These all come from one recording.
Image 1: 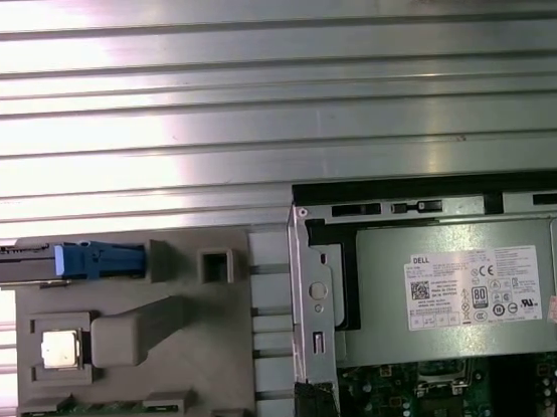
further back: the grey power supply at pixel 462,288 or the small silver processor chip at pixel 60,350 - the small silver processor chip
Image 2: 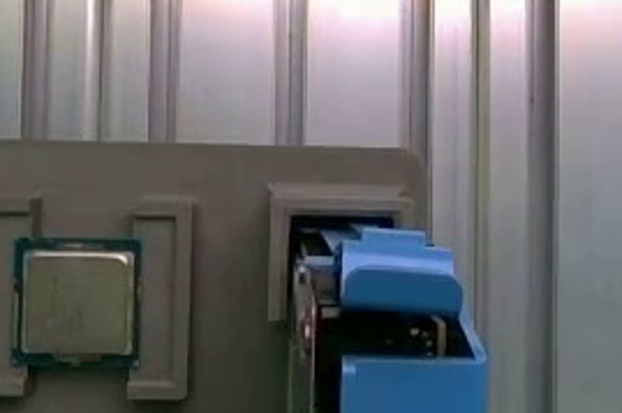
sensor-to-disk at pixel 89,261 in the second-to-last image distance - 9in
